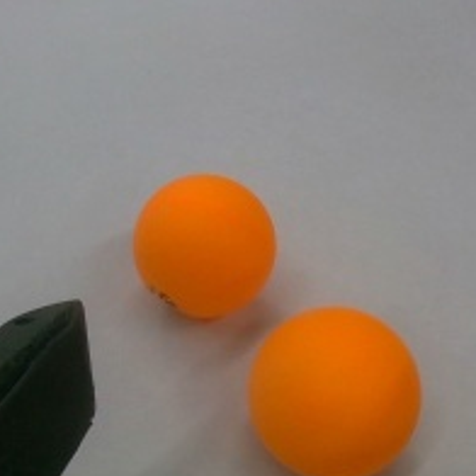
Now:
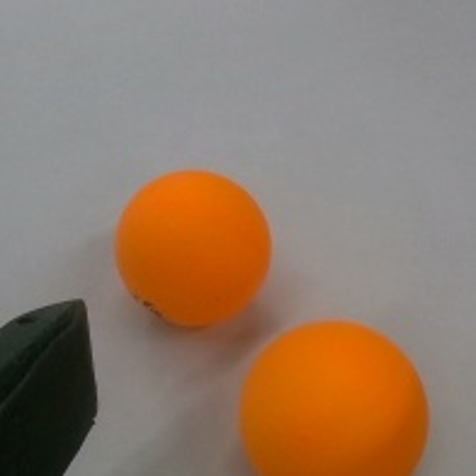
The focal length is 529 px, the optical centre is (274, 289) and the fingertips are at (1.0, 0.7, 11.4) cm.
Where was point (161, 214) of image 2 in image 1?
[176, 215]
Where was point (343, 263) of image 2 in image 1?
[344, 261]
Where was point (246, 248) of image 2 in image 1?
[254, 246]
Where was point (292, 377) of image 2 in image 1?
[297, 353]
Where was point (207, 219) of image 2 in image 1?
[219, 217]
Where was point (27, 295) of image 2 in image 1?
[48, 292]
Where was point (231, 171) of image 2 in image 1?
[241, 176]
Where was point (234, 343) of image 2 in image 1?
[243, 333]
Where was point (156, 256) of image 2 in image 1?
[172, 254]
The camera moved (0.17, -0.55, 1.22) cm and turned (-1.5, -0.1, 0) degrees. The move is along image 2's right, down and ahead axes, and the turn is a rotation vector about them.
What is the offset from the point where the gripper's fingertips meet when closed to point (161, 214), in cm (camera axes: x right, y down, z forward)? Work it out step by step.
In image 1: (176, 215)
Lens distortion: small
Corrected for the turn = (176, 215) rotated by (1.5, 0.1, 0) degrees = (177, 201)
Parallax in x = 177 - 161 = 16 px
Pixels from centre = 177 - 274 = -97 px
Depth = (focal length · move right - pixels from centre · move ahead) / parallax = (529 · 0.17 - (-97) · 1.22) / 16 = (89.93 - (-118.34)) / 16 = 208.27 / 16 = 13.0 cm
Right of the camera = (x - centre x) · depth / focal length = (161 - 274) · 13.0 / 529 = -2.8 cm
Down from the camera = (y - centre y) · depth / focal length = (214 - 289) · 13.0 / 529 = -1.8 cm
Offset = (right, down, depth) - fingertips = (-2.8, -1.8, 13.0) - (1.0, 0.7, 11.4) = (-3.8, -2.5, 1.6) cm
Between the fingers? no
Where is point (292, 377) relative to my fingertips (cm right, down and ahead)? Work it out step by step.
In image 1: (297, 353)
Lens distortion: small
Corrected for the turn = (297, 353) rotated by (1.5, 0.1, 0) degrees = (298, 339)
Parallax in y = 339 - 377 = -38 px
Pixels from centre = 339 - 289 = 50 px
Depth = (focal length · move down - pixels from centre · move ahead) / parallax = (529 · (-0.55) - 50 · 1.22) / (-38) = (-290.95 - 61) / (-38) = -351.95 / (-38) = 9.3 cm
Right of the camera = (x - centre x) · depth / focal length = (292 - 274) · 9.3 / 529 = 0.3 cm
Down from the camera = (y - centre y) · depth / focal length = (377 - 289) · 9.3 / 529 = 1.5 cm
Offset = (right, down, depth) - fingertips = (0.3, 1.5, 9.3) - (1.0, 0.7, 11.4) = (-0.7, 0.8, -2.1) cm
Between the fingers? yes
